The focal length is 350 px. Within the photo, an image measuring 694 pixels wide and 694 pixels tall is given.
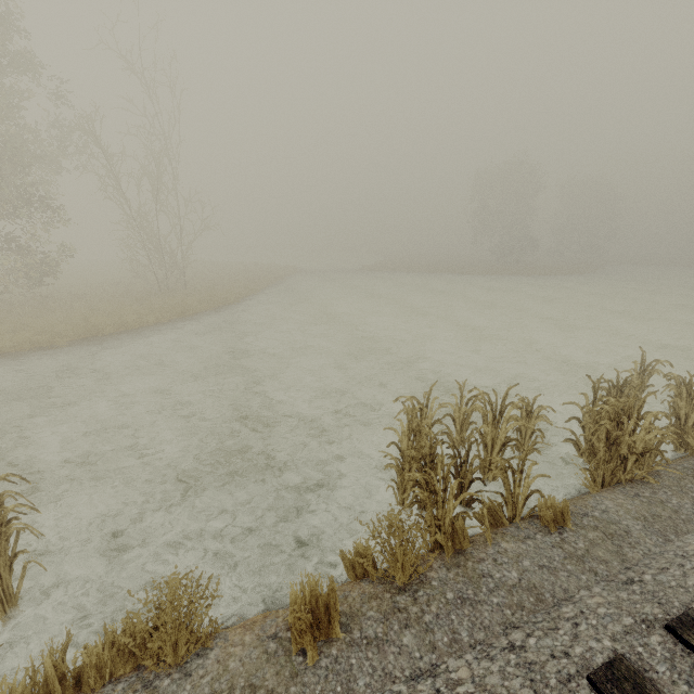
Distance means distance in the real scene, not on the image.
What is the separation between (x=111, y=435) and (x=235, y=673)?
6.43 meters

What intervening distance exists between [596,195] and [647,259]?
17166mm

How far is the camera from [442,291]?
2753cm

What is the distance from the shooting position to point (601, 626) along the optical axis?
305 cm

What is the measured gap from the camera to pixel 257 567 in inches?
181

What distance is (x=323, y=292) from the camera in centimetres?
2639

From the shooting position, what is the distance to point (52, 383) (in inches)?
398

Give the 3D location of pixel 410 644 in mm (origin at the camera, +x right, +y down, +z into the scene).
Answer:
(553, 2595, 3025)

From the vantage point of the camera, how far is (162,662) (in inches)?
111

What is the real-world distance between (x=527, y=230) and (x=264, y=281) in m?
32.5

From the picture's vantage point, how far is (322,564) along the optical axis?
465 cm

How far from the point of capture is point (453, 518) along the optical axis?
410 centimetres

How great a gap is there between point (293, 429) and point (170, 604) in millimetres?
4773

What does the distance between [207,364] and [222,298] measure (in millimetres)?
11023

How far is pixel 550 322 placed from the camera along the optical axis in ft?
58.3

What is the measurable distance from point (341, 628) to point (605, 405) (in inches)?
199

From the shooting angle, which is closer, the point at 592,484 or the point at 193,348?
the point at 592,484

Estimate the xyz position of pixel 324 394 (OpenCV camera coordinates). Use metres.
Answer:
(-0.62, 1.31, 9.60)

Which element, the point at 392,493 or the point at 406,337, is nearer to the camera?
the point at 392,493

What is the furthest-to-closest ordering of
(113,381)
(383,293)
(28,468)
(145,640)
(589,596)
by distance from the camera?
(383,293) > (113,381) > (28,468) > (589,596) > (145,640)

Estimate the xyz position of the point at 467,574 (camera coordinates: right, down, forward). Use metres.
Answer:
(1.28, 2.41, 3.67)

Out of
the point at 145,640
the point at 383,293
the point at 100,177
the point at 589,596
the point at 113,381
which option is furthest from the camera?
the point at 383,293

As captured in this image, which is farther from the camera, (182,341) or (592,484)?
(182,341)
